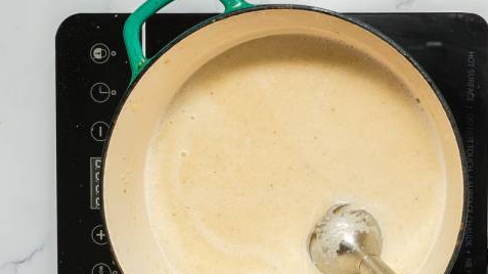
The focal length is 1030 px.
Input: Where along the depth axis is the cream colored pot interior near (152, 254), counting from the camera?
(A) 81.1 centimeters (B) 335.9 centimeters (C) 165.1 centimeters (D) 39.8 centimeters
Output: A
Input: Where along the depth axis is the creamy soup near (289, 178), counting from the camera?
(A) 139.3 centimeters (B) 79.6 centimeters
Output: B
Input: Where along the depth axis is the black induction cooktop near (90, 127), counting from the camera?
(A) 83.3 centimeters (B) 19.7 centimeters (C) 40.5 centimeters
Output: A
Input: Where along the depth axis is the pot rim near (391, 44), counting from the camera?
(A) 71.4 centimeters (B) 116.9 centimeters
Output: A
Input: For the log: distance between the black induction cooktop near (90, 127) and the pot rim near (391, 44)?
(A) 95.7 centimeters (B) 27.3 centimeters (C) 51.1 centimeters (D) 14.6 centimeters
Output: B
